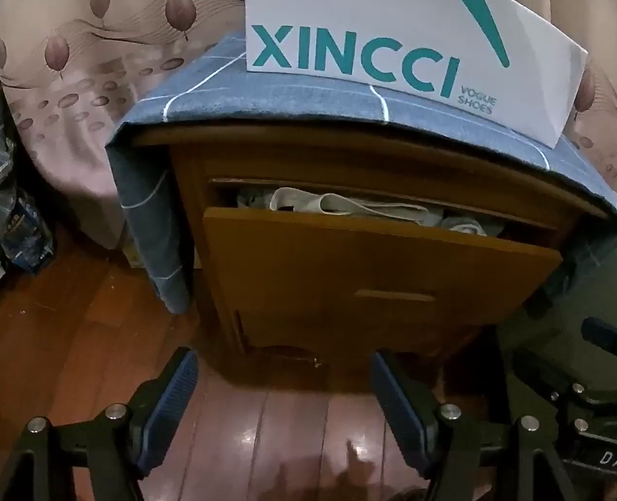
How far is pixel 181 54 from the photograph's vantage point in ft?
1.42

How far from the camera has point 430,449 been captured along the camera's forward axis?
61mm

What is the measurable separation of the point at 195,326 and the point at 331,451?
0.35m

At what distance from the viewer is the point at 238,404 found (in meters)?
0.46

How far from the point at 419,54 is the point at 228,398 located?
54.4 centimetres

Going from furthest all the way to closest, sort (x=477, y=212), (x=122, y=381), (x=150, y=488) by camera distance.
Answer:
(x=122, y=381) → (x=150, y=488) → (x=477, y=212)

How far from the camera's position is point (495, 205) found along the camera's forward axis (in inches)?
9.21

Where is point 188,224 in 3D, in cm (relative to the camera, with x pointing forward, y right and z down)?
(31.1, -13.3, -3.0)

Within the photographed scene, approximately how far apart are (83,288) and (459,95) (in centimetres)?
80.5

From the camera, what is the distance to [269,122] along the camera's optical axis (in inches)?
6.70

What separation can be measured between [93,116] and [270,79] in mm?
504

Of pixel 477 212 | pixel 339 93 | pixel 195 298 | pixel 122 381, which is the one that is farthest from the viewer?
pixel 195 298

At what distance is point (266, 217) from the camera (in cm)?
22.2

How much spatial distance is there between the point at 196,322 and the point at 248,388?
0.574 ft

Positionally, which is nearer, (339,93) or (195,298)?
(339,93)

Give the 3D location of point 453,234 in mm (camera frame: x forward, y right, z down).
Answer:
(231, 123, -15)

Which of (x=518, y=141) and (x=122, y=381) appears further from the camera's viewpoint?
(x=122, y=381)

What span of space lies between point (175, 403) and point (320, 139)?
159 millimetres

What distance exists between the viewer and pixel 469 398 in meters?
0.48

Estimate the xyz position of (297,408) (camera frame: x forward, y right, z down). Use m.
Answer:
(0.461, -0.015, 0.274)

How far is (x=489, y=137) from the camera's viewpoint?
154 mm

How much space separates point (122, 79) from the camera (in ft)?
1.31

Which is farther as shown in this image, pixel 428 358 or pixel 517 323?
pixel 428 358
